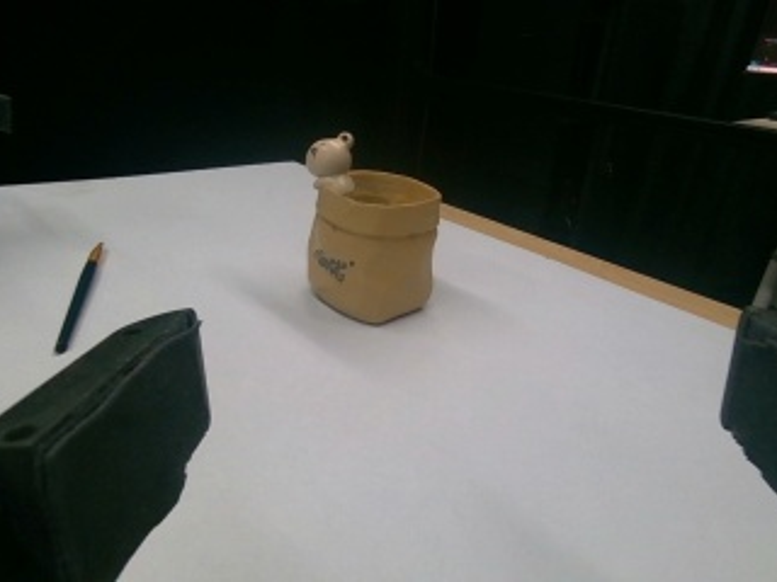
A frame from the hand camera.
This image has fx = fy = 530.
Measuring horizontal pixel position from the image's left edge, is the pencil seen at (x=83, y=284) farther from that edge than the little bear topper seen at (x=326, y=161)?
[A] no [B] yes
[A]
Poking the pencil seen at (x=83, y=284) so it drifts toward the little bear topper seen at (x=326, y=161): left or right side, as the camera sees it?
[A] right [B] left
[B]
